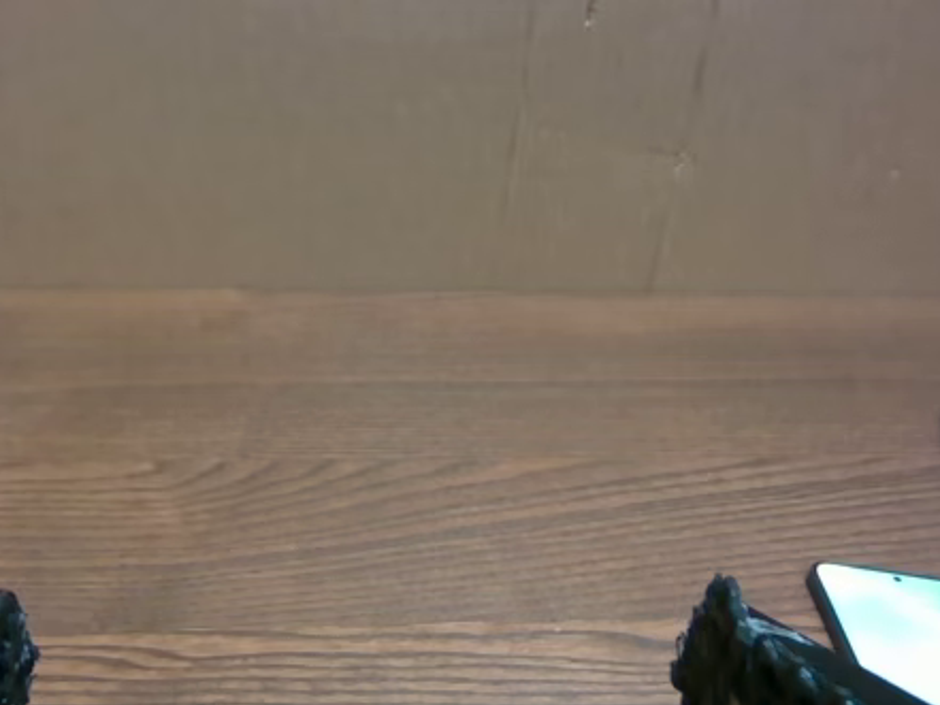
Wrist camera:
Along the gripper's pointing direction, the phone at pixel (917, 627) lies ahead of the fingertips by 6.1 in.
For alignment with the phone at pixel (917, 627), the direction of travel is right.
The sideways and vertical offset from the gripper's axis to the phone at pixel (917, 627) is 9.6 in to the right and 6.2 in down.
